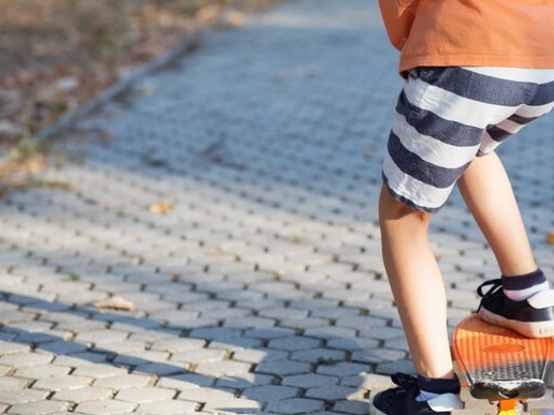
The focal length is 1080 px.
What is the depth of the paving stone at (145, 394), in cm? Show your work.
Opposite edges: (115, 396), (175, 393)
Physical size ≈ 19.6 cm
Size in the image = √((175 - 115)² + (396 - 393)²) = 60 px
Distance = focal length × physical size / size in the image = 1080 × 19.6 / 60 = 352.8 cm
